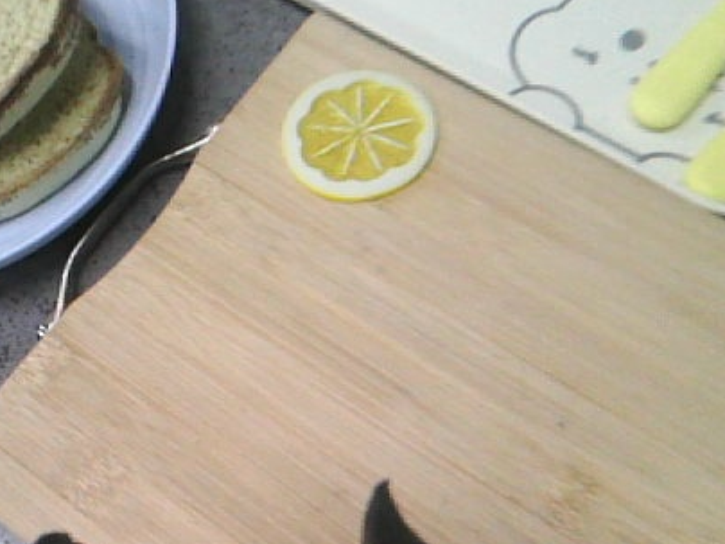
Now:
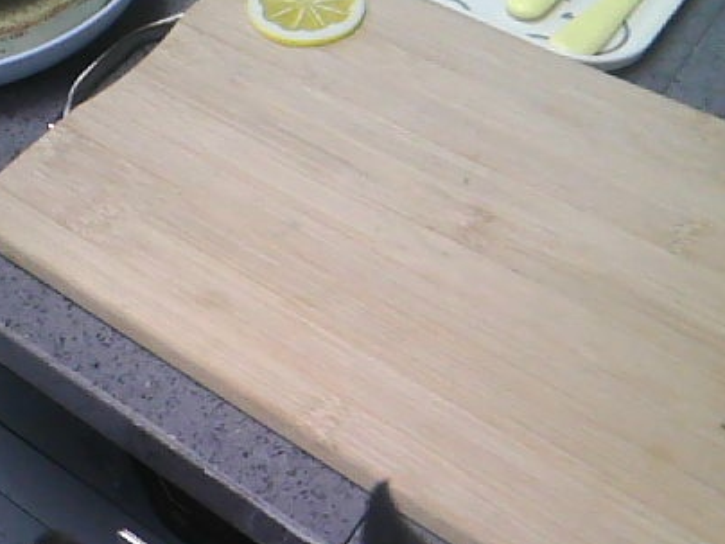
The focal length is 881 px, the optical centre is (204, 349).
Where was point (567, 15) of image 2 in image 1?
[714, 117]
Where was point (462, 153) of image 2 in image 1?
[557, 378]
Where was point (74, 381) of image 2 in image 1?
out of view
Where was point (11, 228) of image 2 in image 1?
out of view
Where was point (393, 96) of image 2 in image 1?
[469, 282]
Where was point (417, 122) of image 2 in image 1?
[499, 327]
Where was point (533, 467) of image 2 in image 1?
out of view
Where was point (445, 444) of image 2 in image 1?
out of view
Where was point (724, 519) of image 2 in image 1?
out of view
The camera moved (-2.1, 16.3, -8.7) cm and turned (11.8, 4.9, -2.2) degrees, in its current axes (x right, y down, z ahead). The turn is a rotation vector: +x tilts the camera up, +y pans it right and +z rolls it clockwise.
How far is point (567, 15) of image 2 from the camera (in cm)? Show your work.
Match in image 1: (714, 117)
Lens distortion: small
With the camera's turn undone = (714, 117) rotated by (-11.8, -4.9, 2.2) degrees = (609, 326)
Disparity in y = 326 - 15 = 311 px
Pixels from centre = 326 - 349 = -23 px
Depth = (focal length * move down - pixels from centre * move ahead) / disparity = (881 * 16.3 - (-23) * (-8.7)) / 311 = (14360.3 - 200.1) / 311 = 14160.2 / 311 = 45.5 cm
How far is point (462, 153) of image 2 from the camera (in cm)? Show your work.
Match in image 1: (557, 378)
Lens distortion: small
With the camera's turn undone = (557, 378) rotated by (-11.8, -4.9, 2.2) degrees = (476, 572)
Disparity in y = 572 - 153 = 419 px
Pixels from centre = 572 - 349 = 223 px
Depth = (focal length * move down - pixels from centre * move ahead) / disparity = (881 * 16.3 - 223 * (-8.7)) / 419 = (14360.3 - (-1940.1)) / 419 = 16300.4 / 419 = 38.9 cm
